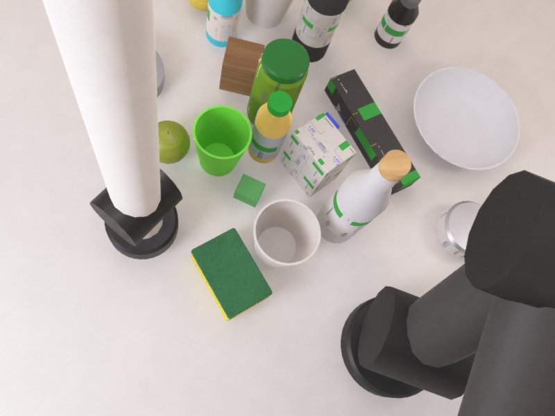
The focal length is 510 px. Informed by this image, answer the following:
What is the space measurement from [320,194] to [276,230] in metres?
0.091

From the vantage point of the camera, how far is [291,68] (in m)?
0.647

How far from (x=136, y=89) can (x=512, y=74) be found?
78.6 cm

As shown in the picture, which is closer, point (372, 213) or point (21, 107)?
point (372, 213)

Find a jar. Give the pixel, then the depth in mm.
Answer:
(278, 73), 641 mm

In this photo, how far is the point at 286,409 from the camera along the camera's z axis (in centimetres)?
66.4

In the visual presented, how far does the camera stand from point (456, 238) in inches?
29.29

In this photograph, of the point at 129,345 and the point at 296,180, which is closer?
the point at 129,345

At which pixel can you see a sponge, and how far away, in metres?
(230, 274), 0.669 metres

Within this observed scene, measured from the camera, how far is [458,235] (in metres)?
0.746

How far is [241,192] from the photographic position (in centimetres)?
71.5

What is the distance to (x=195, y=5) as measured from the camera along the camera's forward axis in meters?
0.795

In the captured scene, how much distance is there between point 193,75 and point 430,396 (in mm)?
579

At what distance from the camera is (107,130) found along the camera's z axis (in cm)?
35.9

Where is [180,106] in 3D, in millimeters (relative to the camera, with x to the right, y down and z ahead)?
(-146, -152, 769)

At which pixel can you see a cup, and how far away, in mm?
(286,233), 733 mm

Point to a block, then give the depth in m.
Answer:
(249,191), 0.717 m

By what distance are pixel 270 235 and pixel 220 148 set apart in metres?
0.148

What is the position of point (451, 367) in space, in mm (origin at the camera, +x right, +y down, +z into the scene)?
(193, 177, 570)

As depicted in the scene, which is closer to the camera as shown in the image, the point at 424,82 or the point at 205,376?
the point at 205,376

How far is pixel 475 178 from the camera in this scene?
0.822m
